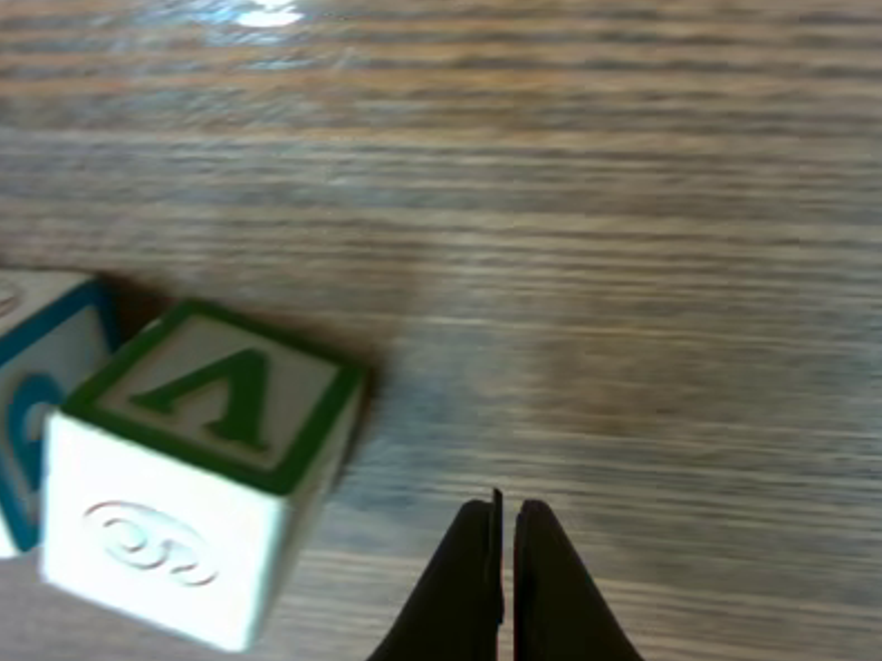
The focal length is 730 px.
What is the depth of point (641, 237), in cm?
9.3
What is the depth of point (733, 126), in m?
0.085
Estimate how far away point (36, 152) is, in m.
0.100
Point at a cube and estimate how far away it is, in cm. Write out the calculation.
Position in the image: (197, 436)
Edge pixels: (123, 610), (247, 320)
Size in pixels = √((247 − 123)² + (610 − 320)²) = 315 px
Physical size ≈ 4.0 cm
Distance = focal length × physical size / size in pixels = 730 × 4.0 / 315 = 9.3 cm
